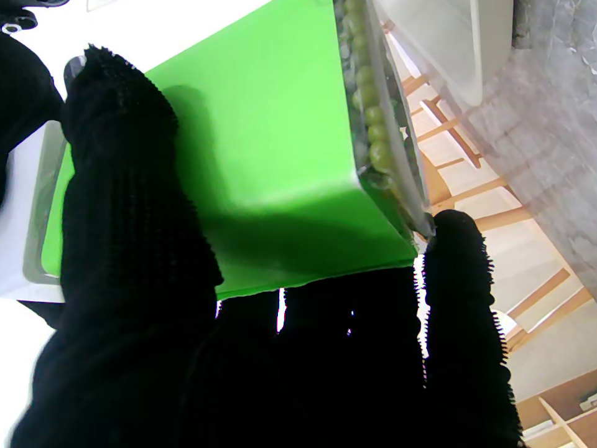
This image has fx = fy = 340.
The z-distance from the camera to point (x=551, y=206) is 0.363 m.
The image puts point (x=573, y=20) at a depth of 0.201 m.
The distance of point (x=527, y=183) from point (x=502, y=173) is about 0.064 m.
